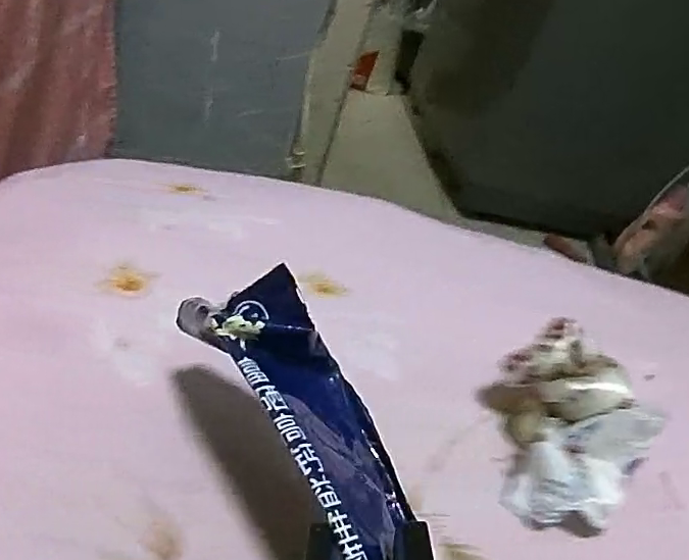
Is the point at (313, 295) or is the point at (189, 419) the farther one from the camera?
the point at (313, 295)
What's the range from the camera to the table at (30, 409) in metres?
0.153 m
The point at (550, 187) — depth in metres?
1.192 m
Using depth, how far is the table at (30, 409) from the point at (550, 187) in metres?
1.171 m
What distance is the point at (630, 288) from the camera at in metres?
0.302 m
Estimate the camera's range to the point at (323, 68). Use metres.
0.629 m
